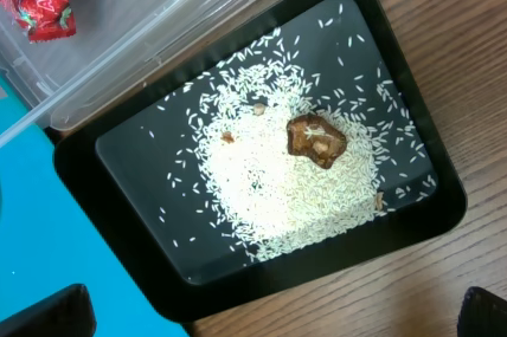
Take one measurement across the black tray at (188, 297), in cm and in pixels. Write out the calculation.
Actual span ~ 19.7 cm
Opposite edges: (198, 55), (333, 271)
Span in pixels = sqrt((333 - 198)**2 + (271 - 55)**2) = 255 px
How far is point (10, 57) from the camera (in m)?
0.32
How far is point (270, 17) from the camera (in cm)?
26.8
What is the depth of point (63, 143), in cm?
30.3
